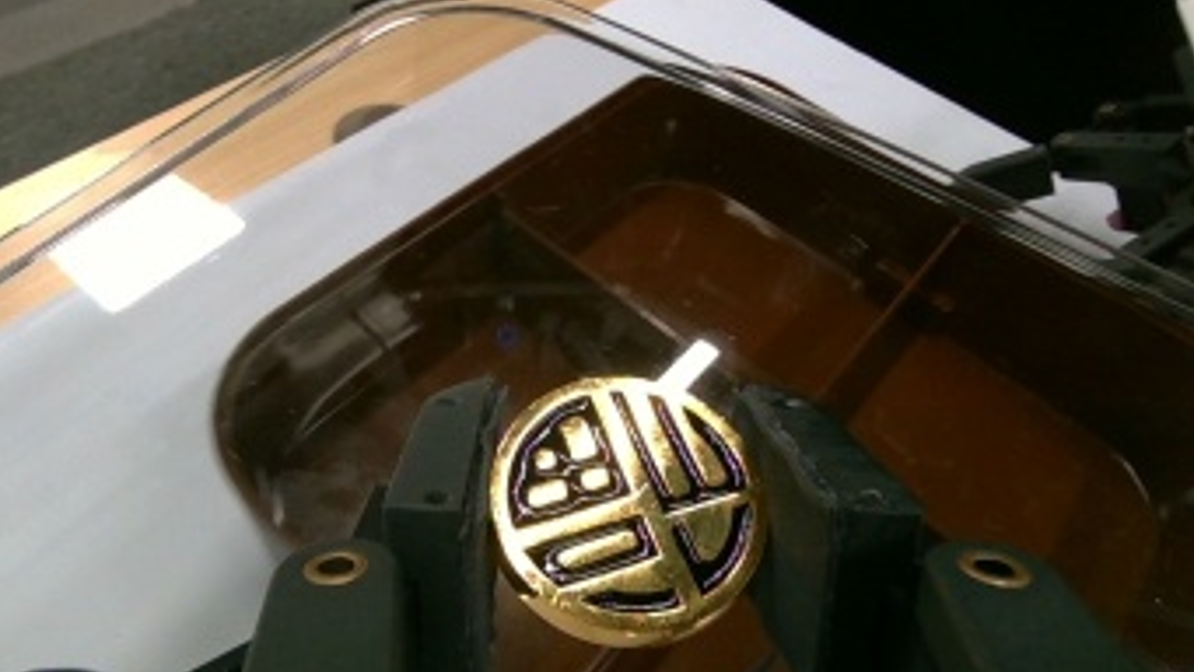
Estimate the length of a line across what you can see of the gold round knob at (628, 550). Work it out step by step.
Real size ≈ 3.4 cm
Edge pixels: (628, 376), (628, 645)
Apparent size = 645 − 376 = 269 px
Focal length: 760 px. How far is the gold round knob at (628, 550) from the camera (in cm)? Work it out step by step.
Distance from the camera = focal length × real size ÷ apparent size = 760 × 3.4 ÷ 269 = 9.6 cm
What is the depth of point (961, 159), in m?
0.390
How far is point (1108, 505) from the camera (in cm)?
27.2
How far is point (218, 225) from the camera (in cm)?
31.4
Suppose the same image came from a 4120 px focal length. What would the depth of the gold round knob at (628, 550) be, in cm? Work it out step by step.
Distance from the camera = focal length × real size ÷ apparent size = 4120 × 3.4 ÷ 269 = 52.1 cm
